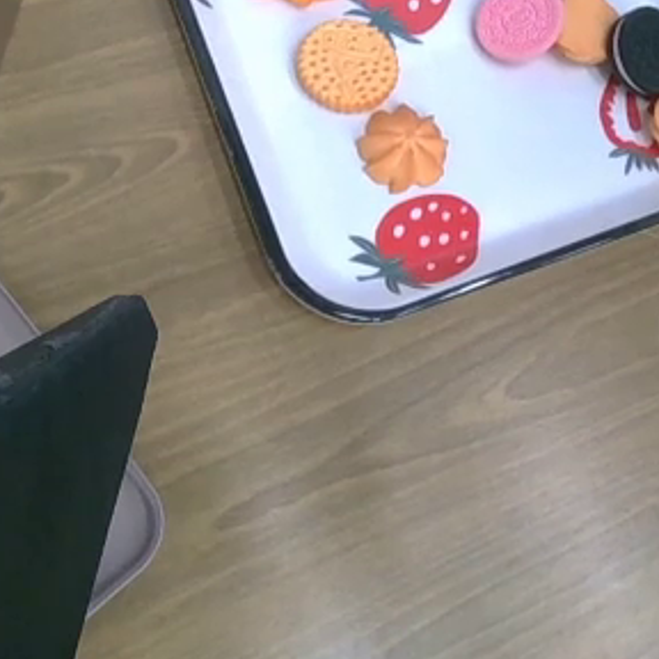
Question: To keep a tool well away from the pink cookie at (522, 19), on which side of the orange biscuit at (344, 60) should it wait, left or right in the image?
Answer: left

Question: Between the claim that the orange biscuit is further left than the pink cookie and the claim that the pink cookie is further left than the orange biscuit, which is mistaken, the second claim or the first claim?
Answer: the second claim

